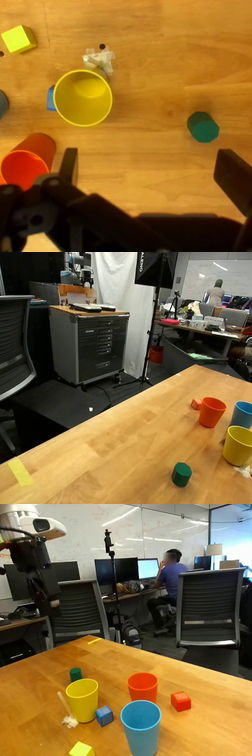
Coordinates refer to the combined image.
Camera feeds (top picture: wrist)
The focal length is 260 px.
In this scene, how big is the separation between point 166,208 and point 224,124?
194 mm

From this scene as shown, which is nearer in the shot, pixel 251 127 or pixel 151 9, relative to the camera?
pixel 151 9

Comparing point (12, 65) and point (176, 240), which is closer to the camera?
point (176, 240)

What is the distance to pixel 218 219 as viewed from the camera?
9.9cm

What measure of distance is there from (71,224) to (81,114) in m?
0.28

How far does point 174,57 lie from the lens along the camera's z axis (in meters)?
0.39

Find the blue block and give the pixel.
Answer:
(51, 99)

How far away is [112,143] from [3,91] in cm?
20.3

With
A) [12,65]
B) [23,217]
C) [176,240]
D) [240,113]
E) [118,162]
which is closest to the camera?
[176,240]

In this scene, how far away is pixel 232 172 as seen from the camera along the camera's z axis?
148 millimetres

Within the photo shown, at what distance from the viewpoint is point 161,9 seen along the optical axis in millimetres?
365

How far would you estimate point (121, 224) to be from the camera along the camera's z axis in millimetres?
83

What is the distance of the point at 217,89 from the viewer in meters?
0.41

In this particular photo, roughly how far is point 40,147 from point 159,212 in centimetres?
26.9

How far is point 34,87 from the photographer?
40.7 centimetres

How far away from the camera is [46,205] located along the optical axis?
0.11 meters

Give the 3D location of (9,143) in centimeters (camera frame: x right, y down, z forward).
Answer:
(-21.4, 3.3, 44.9)

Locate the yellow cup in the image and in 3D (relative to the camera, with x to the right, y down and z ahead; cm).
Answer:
[82,98], at (-6.9, -4.3, 40.1)

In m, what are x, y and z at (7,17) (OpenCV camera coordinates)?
(-0.175, -0.160, 0.365)
